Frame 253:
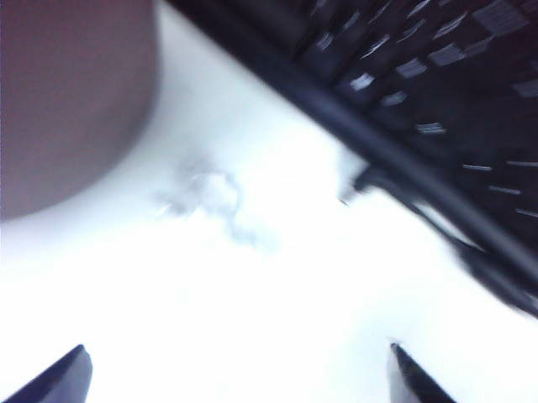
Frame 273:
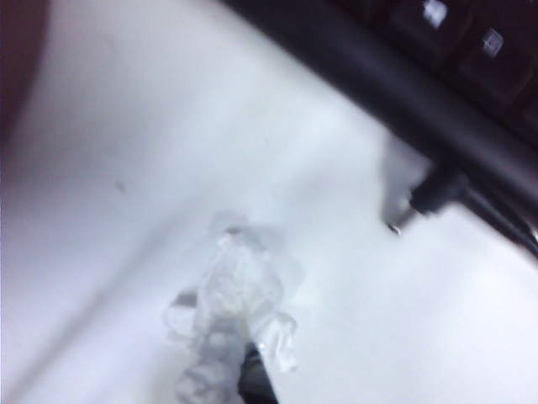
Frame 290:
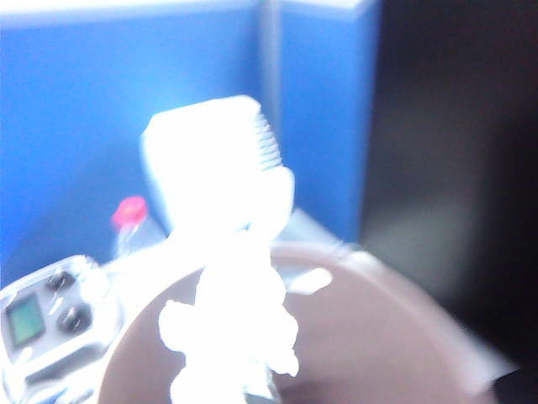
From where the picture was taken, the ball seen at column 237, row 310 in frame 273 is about 0.111 metres away.
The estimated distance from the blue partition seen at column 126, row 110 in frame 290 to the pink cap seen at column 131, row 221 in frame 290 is 0.211 metres.
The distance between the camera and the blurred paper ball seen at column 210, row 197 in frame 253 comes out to 0.196 metres.
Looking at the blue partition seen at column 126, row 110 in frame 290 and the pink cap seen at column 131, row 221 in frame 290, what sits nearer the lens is the pink cap.
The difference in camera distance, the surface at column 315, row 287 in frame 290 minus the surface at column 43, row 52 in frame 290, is -0.212 metres.
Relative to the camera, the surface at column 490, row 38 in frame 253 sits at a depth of 0.205 metres.
